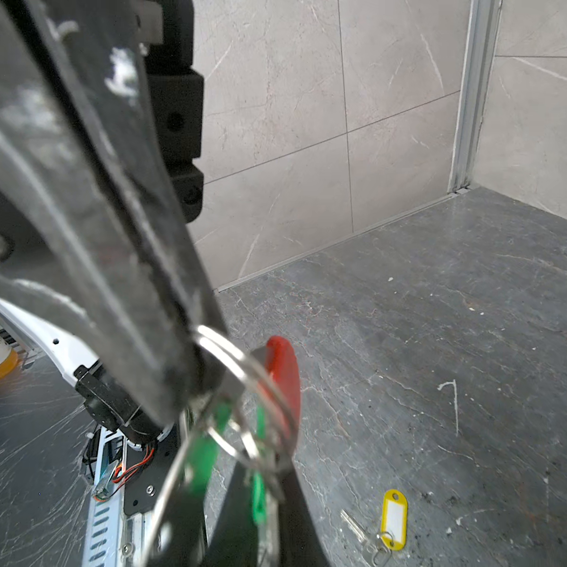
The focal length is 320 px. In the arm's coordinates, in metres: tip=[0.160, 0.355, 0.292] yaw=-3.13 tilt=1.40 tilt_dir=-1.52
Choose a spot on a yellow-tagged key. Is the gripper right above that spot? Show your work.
Yellow-tagged key: at (392, 534)
Where the gripper would land: below the picture
Error right in the picture ≈ 0.066 m
Error up in the picture ≈ 0.061 m
Picture right, in the arm's axes = (cos(yaw), sin(yaw)) = (cos(-3.13), sin(-3.13)) = (-1.000, -0.012)
Picture up, in the arm's axes = (-sin(yaw), cos(yaw)) = (0.012, -1.000)
Move = error right · picture right + error up · picture up = 0.066 · (-1.000, -0.012) + 0.061 · (0.012, -1.000) = (-0.065, -0.062) m
Goal = tip + move = (0.160, 0.355) + (-0.065, -0.062) = (0.095, 0.293) m
Distance to move = √((-0.065)² + (-0.062)²) = 0.090 m
Lined up (within 0.02 m)? 0.090 ≥ 0.02, so no
